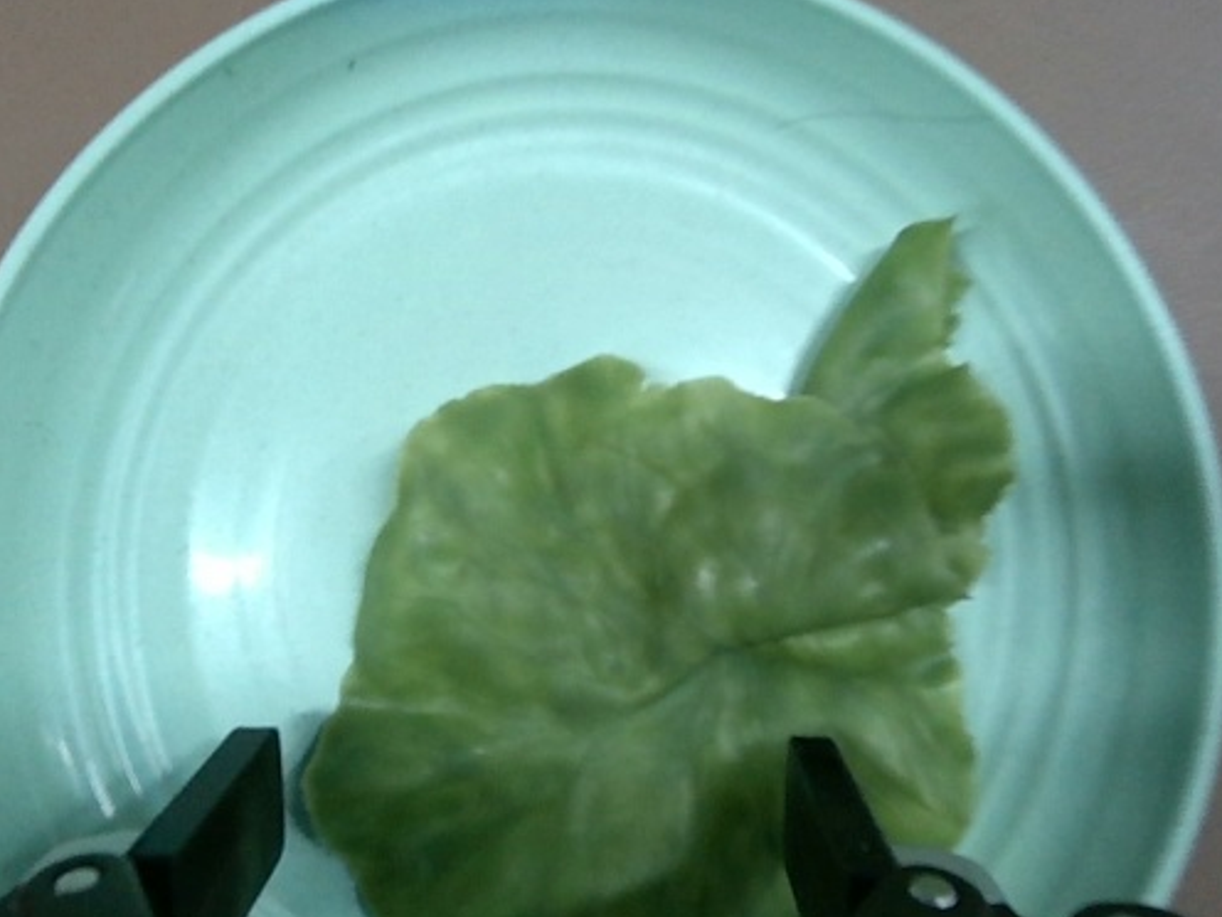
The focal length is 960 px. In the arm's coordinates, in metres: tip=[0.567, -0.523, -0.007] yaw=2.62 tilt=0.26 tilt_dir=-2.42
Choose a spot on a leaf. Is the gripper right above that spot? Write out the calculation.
Leaf: at (663, 666)
Where the gripper would land: (534, 790)
Gap right in the image ≈ 0.020 m
Gap up in the image ≈ 0.022 m
Image right, in the arm's axes = (cos(yaw), sin(yaw)) = (cos(2.62), sin(2.62)) = (-0.867, 0.498)
Image up, in the arm's axes = (-sin(yaw), cos(yaw)) = (-0.498, -0.867)
Move = gap right × image right + gap up × image up = 0.020 × (-0.867, 0.498) + 0.022 × (-0.498, -0.867) = (-0.028, -0.009) m
Goal = tip + move = (0.567, -0.523) + (-0.028, -0.009) = (0.539, -0.532) m
Distance to move = √((-0.028)² + (-0.009)²) = 0.029 m
Lined up (within 0.02 m)? 0.029 ≥ 0.02, so no
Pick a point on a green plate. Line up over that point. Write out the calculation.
Green plate: at (291, 274)
Where the gripper would land: (534, 790)
Gap right in the image ≈ -0.041 m
Gap up in the image ≈ 0.087 m
Image right, in the arm's axes = (cos(yaw), sin(yaw)) = (cos(2.62), sin(2.62)) = (-0.867, 0.498)
Image up, in the arm's axes = (-sin(yaw), cos(yaw)) = (-0.498, -0.867)
Move = gap right × image right + gap up × image up = -0.041 × (-0.867, 0.498) + 0.087 × (-0.498, -0.867) = (-0.008, -0.096) m
Goal = tip + move = (0.567, -0.523) + (-0.008, -0.096) = (0.559, -0.619) m
Distance to move = √((-0.008)² + (-0.096)²) = 0.096 m
Already lined up (within 0.02 m)? 0.096 ≥ 0.02, so no
